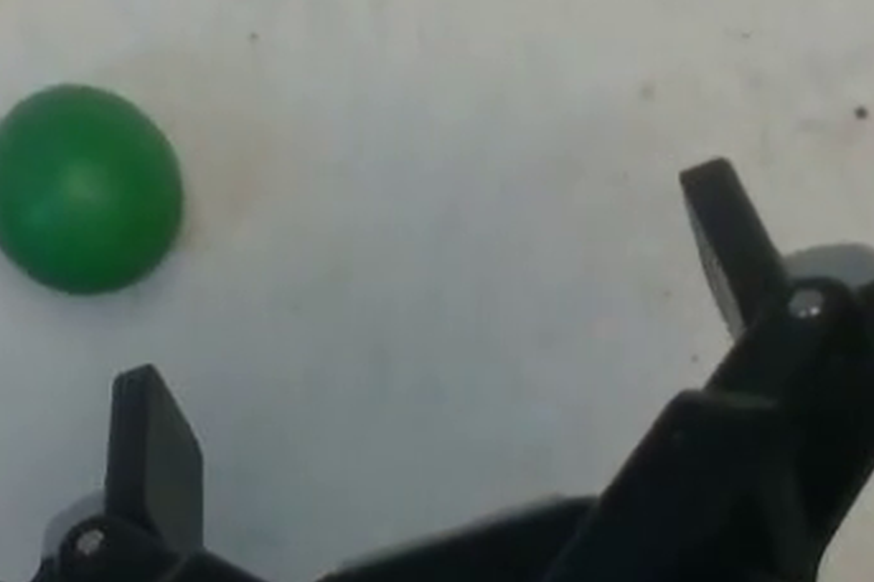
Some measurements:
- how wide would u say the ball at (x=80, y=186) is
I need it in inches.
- 1.7 inches.
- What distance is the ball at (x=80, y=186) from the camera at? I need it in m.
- 0.314 metres.
